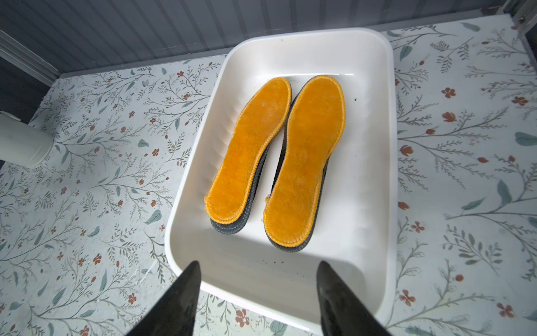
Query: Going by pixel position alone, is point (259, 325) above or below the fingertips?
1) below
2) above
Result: 1) below
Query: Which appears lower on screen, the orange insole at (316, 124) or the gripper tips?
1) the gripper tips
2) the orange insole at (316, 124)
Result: 1) the gripper tips
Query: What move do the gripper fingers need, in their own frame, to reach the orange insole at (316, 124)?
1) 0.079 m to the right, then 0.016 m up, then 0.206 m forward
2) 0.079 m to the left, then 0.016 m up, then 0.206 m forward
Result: 1) 0.079 m to the right, then 0.016 m up, then 0.206 m forward
